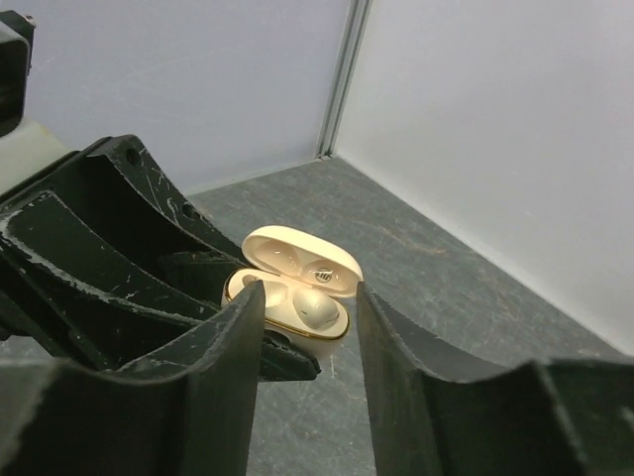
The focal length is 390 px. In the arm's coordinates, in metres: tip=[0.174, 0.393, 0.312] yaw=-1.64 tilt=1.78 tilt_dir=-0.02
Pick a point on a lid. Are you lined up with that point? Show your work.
Lid: at (280, 250)
Going straight down, the gripper lands at: (305, 308)
Offset right in the image ≈ -0.013 m
Offset up in the image ≈ 0.019 m
Image right, in the arm's axes = (cos(yaw), sin(yaw)) = (cos(-1.64), sin(-1.64)) = (-0.069, -0.998)
Image up, in the arm's axes = (-sin(yaw), cos(yaw)) = (0.998, -0.069)
Move = offset right * image right + offset up * image up = -0.013 * (-0.069, -0.998) + 0.019 * (0.998, -0.069) = (0.020, 0.012) m
Goal = tip + move = (0.174, 0.393) + (0.020, 0.012) = (0.194, 0.405) m
Distance to move = sqrt(0.020^2 + 0.012^2) = 0.023 m
Lined up (within 0.02 m)? 0.023 >= 0.02, so no
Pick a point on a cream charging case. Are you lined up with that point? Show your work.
Cream charging case: at (304, 272)
Going straight down, the gripper lands at: (305, 308)
Offset right in the image ≈ -0.002 m
Offset up in the image ≈ 0.016 m
Image right, in the arm's axes = (cos(yaw), sin(yaw)) = (cos(-1.64), sin(-1.64)) = (-0.069, -0.998)
Image up, in the arm's axes = (-sin(yaw), cos(yaw)) = (0.998, -0.069)
Move = offset right * image right + offset up * image up = -0.002 * (-0.069, -0.998) + 0.016 * (0.998, -0.069) = (0.016, 0.001) m
Goal = tip + move = (0.174, 0.393) + (0.016, 0.001) = (0.190, 0.394) m
Distance to move = sqrt(0.016^2 + 0.001^2) = 0.016 m
Lined up (within 0.02 m)? 0.016 < 0.02, so yes
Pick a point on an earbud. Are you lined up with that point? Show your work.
Earbud: at (315, 307)
Going straight down, the gripper lands at: (305, 308)
Offset right in the image ≈ 0.003 m
Offset up in the image ≈ 0.000 m
Image right, in the arm's axes = (cos(yaw), sin(yaw)) = (cos(-1.64), sin(-1.64)) = (-0.069, -0.998)
Image up, in the arm's axes = (-sin(yaw), cos(yaw)) = (0.998, -0.069)
Move = offset right * image right + offset up * image up = 0.003 * (-0.069, -0.998) + 0.000 * (0.998, -0.069) = (0.000, -0.003) m
Goal = tip + move = (0.174, 0.393) + (0.000, -0.003) = (0.174, 0.390) m
Distance to move = sqrt(0.000^2 + (-0.003)^2) = 0.003 m
Lined up (within 0.02 m)? 0.003 < 0.02, so yes
